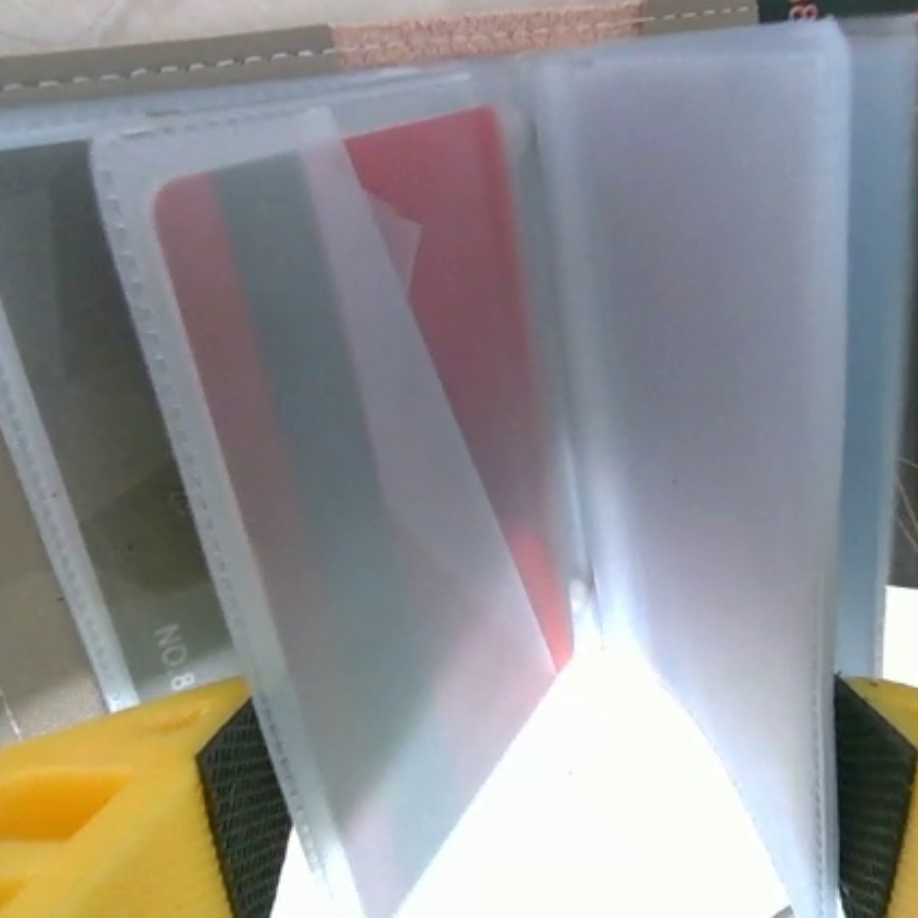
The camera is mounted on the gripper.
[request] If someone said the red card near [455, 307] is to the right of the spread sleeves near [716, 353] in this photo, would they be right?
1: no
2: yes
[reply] 1
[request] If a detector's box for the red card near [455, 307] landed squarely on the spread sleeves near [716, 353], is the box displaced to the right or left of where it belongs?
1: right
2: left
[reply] 1
